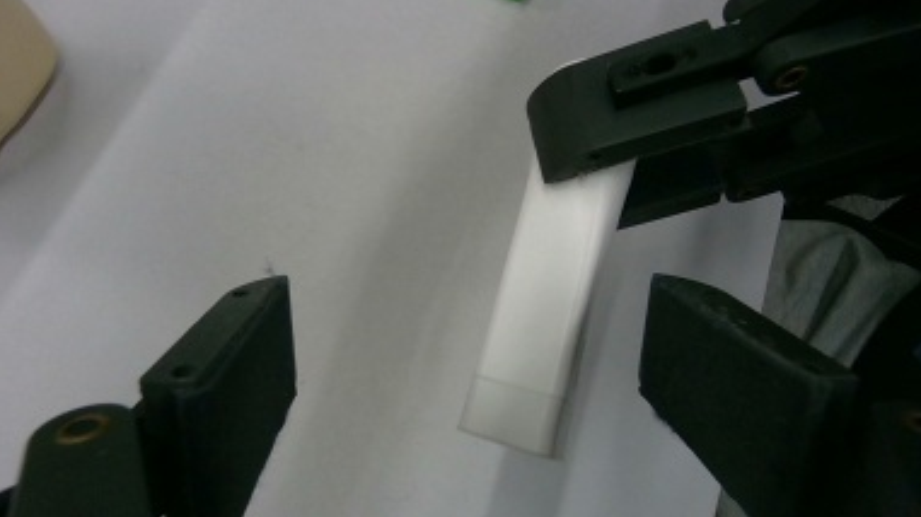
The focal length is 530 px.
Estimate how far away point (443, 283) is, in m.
0.194
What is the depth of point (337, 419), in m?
0.177
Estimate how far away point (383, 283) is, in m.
0.193
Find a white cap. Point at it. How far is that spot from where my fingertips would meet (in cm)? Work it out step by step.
Where the fingertips would meet: pixel (472, 305), depth ≈ 11.4 cm
White cap: pixel (537, 305), depth ≈ 11.2 cm
Ahead = object depth − fingertip depth = 11.2 − 11.4 = -0.2 cm
Right of the fingertips ≈ 1.4 cm
Down from the fingertips ≈ 0.0 cm
Straight-line distance = √(ahead² + right² + down²) = √((-0.2)² + 1.4² + 0.0²) = 1.4 cm
